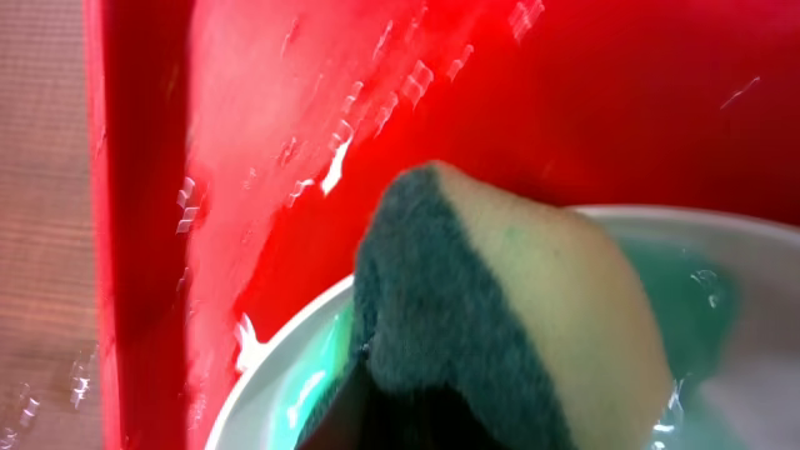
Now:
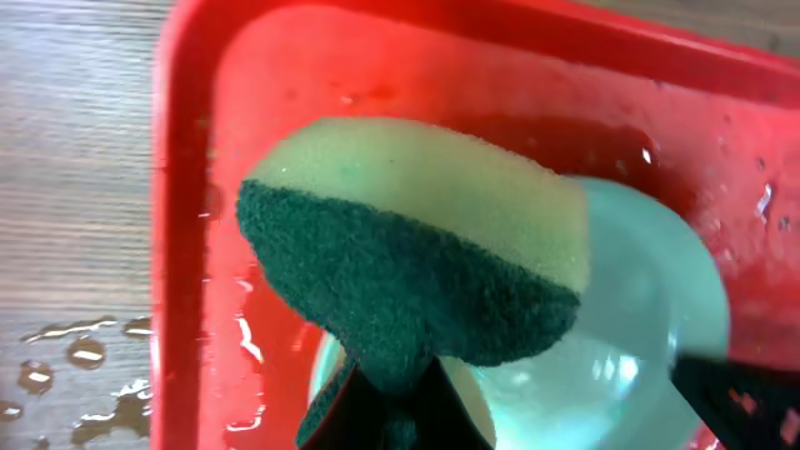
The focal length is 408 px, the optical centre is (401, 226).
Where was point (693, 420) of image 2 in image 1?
out of view
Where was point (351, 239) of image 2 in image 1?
moved
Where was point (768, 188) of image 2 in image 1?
out of view
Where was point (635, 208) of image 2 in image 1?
out of view
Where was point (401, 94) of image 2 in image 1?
[467, 31]
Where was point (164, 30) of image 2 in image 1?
out of view
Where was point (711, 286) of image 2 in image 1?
out of view
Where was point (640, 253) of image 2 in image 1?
out of view
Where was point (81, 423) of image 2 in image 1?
out of view
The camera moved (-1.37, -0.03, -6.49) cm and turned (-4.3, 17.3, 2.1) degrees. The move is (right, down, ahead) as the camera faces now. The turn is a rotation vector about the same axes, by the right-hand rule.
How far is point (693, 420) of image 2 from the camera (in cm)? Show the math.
Same point in image 1: out of view, so can't triangulate
Estimated depth: about 20.1 cm
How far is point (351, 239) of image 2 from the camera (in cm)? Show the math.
Same point in image 1: it moved, so can't triangulate
Estimated depth: about 7.2 cm
